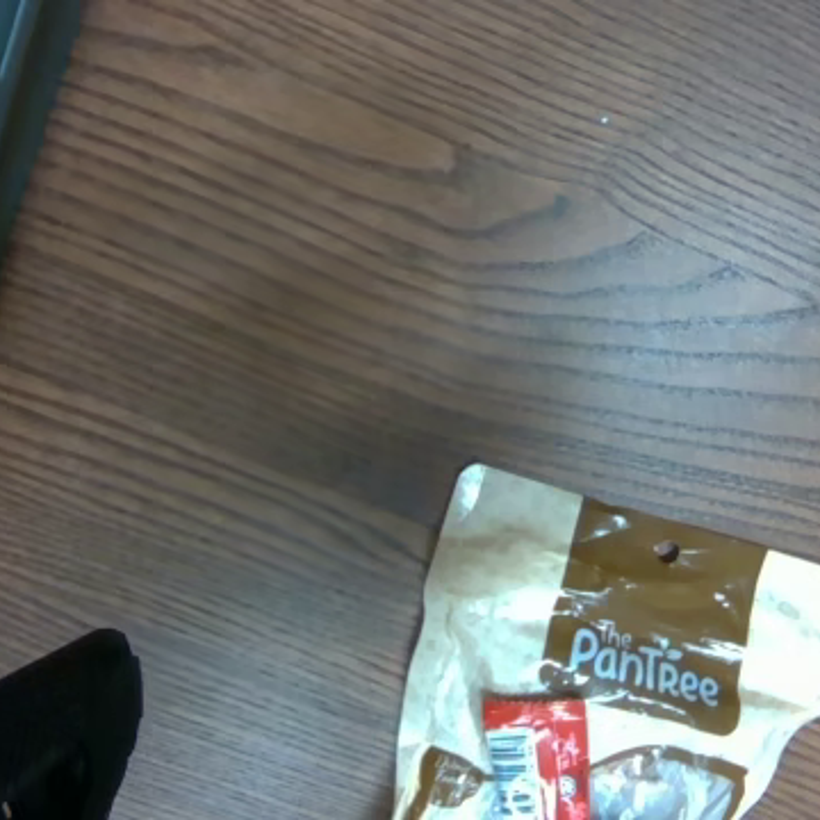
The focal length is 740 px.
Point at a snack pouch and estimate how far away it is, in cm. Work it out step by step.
Location: (620, 625)
Edges: (419, 635), (791, 735)
Size in the image = √((791 - 419)² + (735 - 635)²) = 385 px
Actual size ≈ 13.7 cm
Distance from the camera = focal length × actual size / size in the image = 740 × 13.7 / 385 = 26.3 cm
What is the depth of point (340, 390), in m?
0.250
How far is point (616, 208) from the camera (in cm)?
24.5
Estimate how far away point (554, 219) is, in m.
0.245
